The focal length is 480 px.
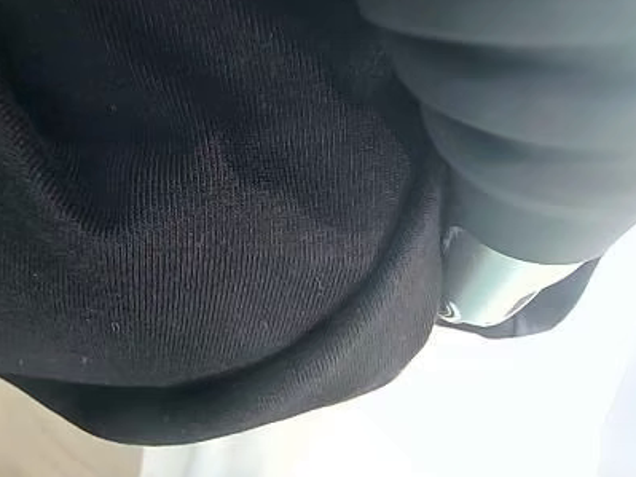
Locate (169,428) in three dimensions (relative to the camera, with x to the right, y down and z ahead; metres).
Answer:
(-0.023, 0.029, 0.071)

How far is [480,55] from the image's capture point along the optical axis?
69mm

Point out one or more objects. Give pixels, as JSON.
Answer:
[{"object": "hanging black cloth", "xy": [115, 169]}]

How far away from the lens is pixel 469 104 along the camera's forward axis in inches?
2.92

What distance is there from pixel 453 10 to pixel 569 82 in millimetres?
19

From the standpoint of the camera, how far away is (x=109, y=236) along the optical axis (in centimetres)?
6.5

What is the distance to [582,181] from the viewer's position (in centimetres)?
8.1

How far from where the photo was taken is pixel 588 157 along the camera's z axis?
7.7 cm

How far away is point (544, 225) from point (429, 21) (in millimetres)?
41

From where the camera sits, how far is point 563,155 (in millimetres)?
78

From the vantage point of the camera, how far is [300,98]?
7.3 cm

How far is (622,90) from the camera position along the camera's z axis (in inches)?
2.65

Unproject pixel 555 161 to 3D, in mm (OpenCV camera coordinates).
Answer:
(37, -12, 79)
